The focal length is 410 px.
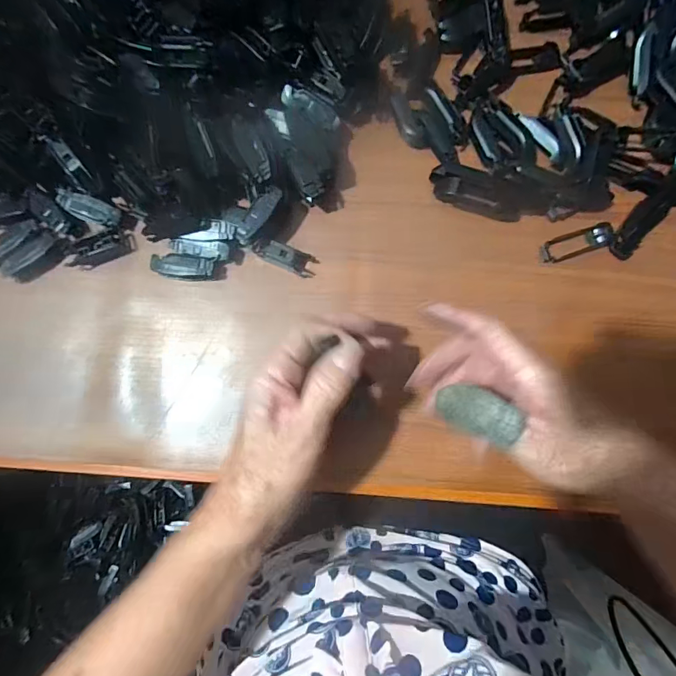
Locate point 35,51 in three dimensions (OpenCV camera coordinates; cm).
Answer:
(-19.9, -18.9, 27.2)

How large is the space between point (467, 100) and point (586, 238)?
5.91 inches

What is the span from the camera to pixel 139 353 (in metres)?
0.333

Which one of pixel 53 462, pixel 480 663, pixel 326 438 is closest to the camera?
pixel 326 438

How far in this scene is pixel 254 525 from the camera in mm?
213

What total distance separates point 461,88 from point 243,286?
0.803 feet

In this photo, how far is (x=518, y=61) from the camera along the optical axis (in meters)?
0.354

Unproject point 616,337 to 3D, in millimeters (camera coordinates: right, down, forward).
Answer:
(232, 0, 344)

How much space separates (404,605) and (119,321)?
1.053 ft

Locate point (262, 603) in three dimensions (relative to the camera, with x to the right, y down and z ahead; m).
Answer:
(-0.072, 0.252, 0.392)

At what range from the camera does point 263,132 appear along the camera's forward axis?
12.19 inches

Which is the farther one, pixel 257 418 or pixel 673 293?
pixel 673 293

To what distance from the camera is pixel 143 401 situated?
1.062 ft

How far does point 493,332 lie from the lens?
0.228 m

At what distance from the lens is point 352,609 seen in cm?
31.5

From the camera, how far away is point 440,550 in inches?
15.77

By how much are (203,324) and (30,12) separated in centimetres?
22.6

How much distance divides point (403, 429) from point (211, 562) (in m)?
0.161

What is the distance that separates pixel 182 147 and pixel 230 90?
0.190ft

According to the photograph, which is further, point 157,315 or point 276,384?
point 157,315

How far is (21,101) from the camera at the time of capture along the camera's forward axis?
0.936 feet

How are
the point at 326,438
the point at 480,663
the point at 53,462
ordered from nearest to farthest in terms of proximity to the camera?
the point at 326,438 → the point at 480,663 → the point at 53,462

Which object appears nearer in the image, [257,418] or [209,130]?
[257,418]
